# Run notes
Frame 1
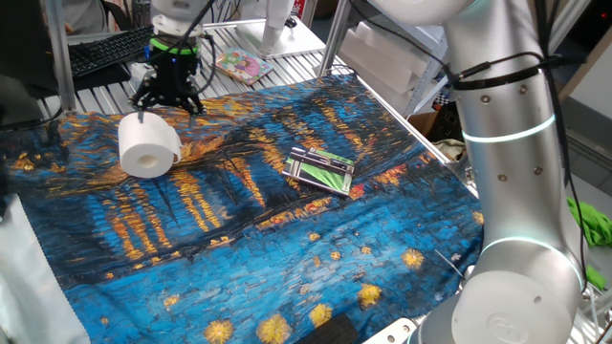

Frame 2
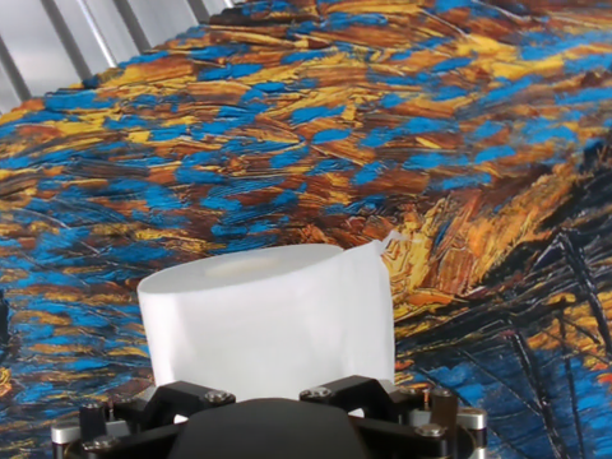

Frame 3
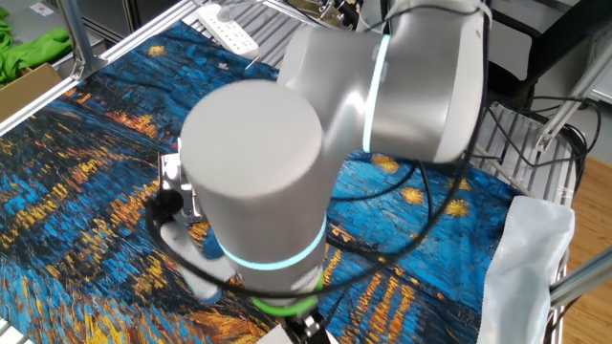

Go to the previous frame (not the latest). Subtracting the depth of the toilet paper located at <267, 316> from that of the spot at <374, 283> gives 0.040 m.
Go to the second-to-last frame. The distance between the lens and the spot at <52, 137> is 0.341 m.
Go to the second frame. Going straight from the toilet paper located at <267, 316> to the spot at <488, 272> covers 0.161 m.
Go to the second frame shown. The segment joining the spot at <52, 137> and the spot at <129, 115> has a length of 0.048 m.
